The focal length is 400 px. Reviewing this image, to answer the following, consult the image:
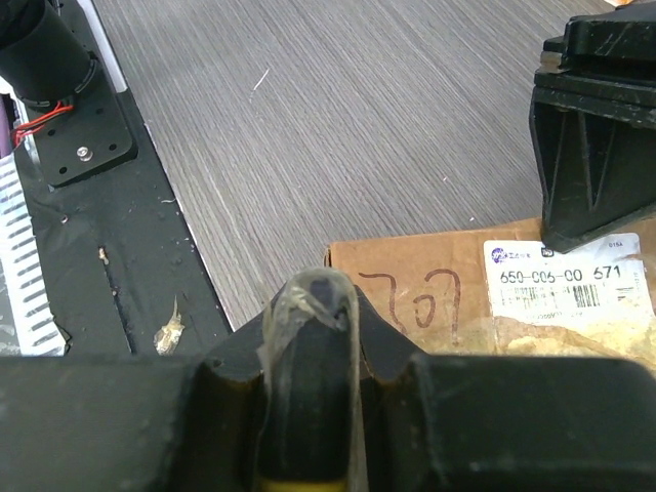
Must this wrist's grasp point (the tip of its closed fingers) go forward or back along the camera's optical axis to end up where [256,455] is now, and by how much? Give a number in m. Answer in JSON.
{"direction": "back", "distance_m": 0.091}

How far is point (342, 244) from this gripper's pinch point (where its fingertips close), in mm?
47

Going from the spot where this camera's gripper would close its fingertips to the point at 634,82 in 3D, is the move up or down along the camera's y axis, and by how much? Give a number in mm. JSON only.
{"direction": "up", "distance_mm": 67}

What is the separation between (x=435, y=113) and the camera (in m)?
0.301

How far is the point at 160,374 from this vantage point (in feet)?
0.107

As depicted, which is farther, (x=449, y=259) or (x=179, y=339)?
(x=179, y=339)

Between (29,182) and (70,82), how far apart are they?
0.084 meters

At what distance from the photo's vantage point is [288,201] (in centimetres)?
28.4

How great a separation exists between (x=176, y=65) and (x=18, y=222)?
0.176 m

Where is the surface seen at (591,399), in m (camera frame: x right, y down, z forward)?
(0.021, 0.012, 0.032)

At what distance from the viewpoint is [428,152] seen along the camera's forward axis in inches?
11.37

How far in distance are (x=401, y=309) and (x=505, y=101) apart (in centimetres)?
20.7

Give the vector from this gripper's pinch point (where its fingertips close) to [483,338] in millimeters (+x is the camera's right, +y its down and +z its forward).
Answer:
(71, 23, 27)

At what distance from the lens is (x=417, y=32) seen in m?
0.331

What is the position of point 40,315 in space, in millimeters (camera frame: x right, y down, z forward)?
(-193, 46, 265)

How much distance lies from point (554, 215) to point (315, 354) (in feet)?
0.512

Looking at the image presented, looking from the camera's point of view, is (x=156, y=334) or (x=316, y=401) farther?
(x=156, y=334)

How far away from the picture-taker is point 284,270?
10.45 inches

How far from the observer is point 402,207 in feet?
0.901

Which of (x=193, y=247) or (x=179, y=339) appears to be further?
(x=193, y=247)

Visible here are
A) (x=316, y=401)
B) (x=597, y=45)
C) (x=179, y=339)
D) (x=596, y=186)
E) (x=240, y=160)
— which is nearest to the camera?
(x=316, y=401)

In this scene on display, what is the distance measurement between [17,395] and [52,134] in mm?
360

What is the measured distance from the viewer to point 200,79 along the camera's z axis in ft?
1.092

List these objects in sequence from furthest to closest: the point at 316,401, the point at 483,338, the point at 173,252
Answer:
the point at 173,252
the point at 483,338
the point at 316,401

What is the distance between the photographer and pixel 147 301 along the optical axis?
0.866ft

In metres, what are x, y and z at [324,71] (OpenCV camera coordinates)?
(-0.004, -0.141, 0.325)

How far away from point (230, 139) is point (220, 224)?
7.1 cm
